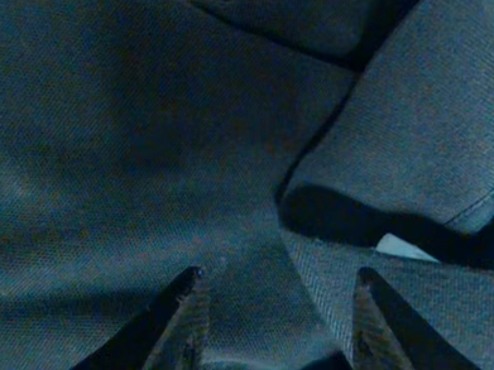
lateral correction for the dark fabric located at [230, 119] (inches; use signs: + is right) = -0.6
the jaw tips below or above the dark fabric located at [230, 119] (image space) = below
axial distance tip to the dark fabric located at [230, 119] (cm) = 6.0
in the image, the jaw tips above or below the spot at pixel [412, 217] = below
